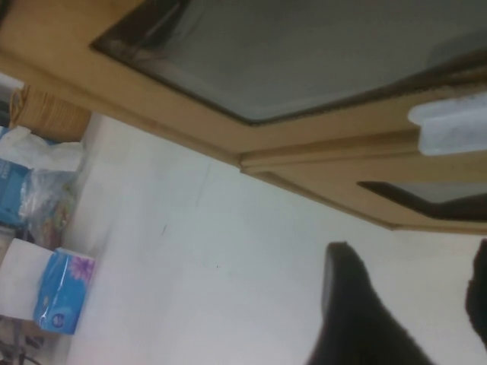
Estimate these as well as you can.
Input: For a two-finger grasp, how wide is the blue tissue pack @ x=66, y=277?
Options: 0.421 m | 0.088 m | 0.923 m | 0.192 m
Output: 0.088 m
Input: how long is the blue tissue pack @ x=66, y=277
Options: 0.215 m | 0.138 m
Output: 0.138 m
Input: How far is the blue tissue pack @ x=66, y=277 from where the picture was taken?
Options: 0.481 m | 0.161 m | 0.278 m | 0.831 m
Output: 0.831 m
